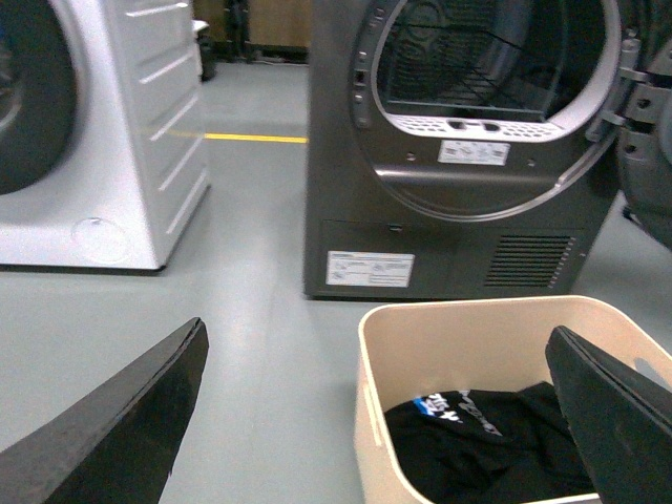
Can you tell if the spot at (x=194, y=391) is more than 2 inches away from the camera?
yes
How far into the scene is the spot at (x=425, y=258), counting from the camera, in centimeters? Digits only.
86.8
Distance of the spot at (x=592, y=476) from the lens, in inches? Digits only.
3.4
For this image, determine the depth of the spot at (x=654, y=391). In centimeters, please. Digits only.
7.6
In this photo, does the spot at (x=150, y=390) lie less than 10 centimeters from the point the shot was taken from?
yes
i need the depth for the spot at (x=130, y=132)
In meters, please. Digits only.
0.804
